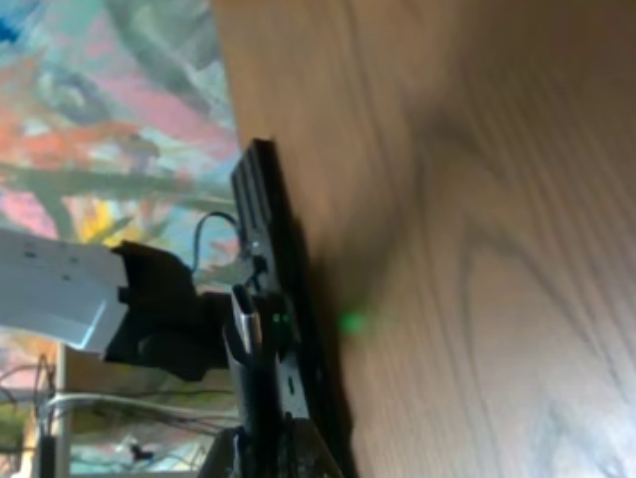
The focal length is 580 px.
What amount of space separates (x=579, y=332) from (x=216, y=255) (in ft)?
3.878

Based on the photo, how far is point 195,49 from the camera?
92.4 centimetres

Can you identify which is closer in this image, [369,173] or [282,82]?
[369,173]

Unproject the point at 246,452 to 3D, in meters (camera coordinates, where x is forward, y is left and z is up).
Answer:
(0.088, 0.011, -0.033)

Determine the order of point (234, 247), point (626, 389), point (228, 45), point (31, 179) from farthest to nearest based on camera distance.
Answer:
point (234, 247) > point (31, 179) > point (228, 45) > point (626, 389)

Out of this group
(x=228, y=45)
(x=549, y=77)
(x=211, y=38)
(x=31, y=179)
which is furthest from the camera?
(x=31, y=179)

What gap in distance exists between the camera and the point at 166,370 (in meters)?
0.410

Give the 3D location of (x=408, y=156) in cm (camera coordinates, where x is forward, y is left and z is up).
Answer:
(40.9, -6.0, 5.6)

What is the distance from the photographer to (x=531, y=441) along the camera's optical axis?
300 mm

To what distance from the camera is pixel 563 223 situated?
30.4cm

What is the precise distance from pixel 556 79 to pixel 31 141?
3.057 feet

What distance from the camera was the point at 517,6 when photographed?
347mm

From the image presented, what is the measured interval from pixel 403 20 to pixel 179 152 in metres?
0.740

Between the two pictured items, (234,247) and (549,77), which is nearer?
(549,77)

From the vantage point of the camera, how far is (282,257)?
503 mm

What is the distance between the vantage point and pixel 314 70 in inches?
21.05

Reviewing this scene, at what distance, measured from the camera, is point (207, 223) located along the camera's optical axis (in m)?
1.299

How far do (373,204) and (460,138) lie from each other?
89 mm

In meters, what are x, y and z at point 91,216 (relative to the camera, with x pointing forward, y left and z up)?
(1.187, 0.483, 0.048)

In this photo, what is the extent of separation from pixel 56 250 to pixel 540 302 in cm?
29.5

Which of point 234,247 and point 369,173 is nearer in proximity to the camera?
point 369,173

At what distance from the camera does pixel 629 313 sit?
27.0 centimetres

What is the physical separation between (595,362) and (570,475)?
0.054 m
